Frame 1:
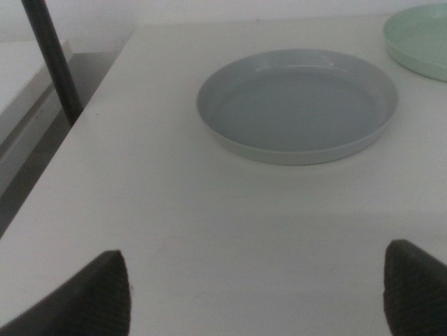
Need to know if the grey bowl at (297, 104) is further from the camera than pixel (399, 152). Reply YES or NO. YES.
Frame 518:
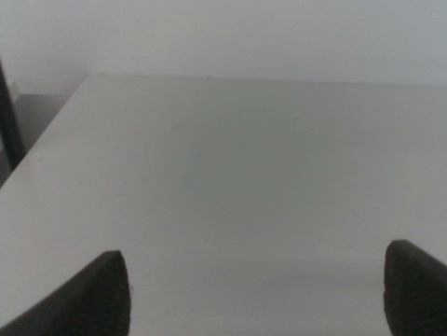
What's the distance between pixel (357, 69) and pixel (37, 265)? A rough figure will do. 49 centimetres or so.
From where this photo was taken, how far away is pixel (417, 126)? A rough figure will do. Maybe 53 centimetres.
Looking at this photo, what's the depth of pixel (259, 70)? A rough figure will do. Looks like 62 centimetres.
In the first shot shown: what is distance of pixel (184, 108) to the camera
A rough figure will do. 43 centimetres, roughly.
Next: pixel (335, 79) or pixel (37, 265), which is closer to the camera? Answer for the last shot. Pretty sure it's pixel (37, 265).
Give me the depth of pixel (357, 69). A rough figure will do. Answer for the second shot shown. The camera is 61 centimetres from pixel (357, 69).
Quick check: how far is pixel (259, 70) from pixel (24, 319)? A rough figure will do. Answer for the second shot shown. It comes to 57 centimetres.
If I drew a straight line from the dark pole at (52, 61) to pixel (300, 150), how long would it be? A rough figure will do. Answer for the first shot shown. It comes to 25 centimetres.
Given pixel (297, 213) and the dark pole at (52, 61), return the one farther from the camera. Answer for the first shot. The dark pole at (52, 61), by depth.
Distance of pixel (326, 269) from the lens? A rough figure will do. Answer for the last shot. Roughly 32 centimetres from the viewpoint.
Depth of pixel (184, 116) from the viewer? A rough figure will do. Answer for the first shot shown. That's 42 centimetres.
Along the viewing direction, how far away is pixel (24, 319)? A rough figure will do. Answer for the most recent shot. Close to 8 centimetres.
